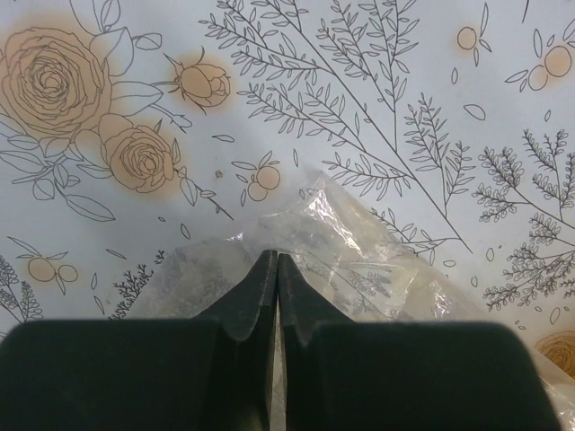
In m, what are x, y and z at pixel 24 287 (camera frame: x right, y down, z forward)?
(-0.113, 0.030, 0.153)

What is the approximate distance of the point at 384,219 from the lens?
159mm

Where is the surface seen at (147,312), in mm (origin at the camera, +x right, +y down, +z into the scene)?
(-61, 43, 162)

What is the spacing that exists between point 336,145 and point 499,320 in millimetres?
128

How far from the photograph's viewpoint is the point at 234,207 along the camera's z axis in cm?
15.1

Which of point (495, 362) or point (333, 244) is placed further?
point (333, 244)

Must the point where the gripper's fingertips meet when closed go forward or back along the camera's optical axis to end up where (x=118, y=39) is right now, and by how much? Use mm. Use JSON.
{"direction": "back", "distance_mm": 20}

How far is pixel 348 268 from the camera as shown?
0.165 meters

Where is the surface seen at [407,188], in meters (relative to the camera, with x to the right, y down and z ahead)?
(0.056, -0.014, 0.156)

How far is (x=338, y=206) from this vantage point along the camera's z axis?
0.510 ft

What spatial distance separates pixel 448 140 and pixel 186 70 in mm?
112

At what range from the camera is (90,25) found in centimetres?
12.7

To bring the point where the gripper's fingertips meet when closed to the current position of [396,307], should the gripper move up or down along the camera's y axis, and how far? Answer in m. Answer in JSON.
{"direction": "down", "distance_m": 0.025}

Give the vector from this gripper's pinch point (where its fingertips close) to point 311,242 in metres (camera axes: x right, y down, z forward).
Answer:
(0.015, -0.007, 0.010)

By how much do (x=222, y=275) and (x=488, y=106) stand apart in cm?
13.7

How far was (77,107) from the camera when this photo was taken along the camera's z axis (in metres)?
0.135

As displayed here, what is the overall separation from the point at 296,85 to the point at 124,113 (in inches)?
2.69

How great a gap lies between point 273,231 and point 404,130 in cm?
7.1

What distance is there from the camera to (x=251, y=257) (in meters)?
0.159

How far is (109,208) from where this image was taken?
147 millimetres

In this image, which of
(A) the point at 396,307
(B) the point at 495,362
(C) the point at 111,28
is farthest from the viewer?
(A) the point at 396,307

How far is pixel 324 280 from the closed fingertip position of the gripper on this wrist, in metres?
0.029

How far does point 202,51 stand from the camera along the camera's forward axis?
0.436ft

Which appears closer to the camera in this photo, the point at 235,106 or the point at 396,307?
the point at 235,106

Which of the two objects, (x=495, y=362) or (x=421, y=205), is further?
(x=421, y=205)

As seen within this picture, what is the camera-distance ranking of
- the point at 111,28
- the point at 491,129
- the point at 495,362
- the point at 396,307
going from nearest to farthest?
1. the point at 495,362
2. the point at 111,28
3. the point at 491,129
4. the point at 396,307

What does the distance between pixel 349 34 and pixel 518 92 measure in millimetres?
77
